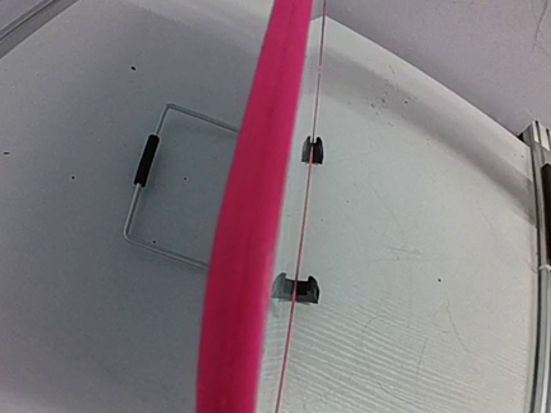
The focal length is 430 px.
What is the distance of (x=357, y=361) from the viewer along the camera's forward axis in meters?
0.357

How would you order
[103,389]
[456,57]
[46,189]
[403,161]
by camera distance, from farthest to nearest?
[456,57] → [403,161] → [46,189] → [103,389]

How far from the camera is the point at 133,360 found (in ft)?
0.973

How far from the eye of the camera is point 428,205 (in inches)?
19.20

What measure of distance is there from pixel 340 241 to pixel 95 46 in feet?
1.146

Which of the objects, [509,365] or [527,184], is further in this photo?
[527,184]

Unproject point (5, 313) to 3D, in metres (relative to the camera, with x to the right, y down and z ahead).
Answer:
(-0.205, 0.081, 0.277)

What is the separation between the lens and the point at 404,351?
1.239ft

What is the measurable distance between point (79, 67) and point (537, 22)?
644mm

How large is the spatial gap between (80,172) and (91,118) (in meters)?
0.067

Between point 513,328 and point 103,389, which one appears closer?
point 103,389

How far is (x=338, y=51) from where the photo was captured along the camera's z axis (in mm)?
590

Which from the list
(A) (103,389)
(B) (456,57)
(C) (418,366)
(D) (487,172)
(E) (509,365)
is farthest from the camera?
(B) (456,57)

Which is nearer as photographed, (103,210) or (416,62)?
(103,210)

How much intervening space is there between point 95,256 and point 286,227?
17.6cm

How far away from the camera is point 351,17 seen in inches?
25.31

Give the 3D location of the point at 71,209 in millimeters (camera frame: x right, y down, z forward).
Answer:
(-174, 2, 340)

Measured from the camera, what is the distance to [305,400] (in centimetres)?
32.5

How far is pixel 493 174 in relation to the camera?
0.572m

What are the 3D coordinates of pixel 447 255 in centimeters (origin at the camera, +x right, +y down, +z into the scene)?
(19.4, 5.4, 45.9)

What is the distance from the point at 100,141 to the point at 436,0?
523 millimetres

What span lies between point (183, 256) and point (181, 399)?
11.9 cm

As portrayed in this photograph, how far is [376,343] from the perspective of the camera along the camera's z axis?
0.372 meters
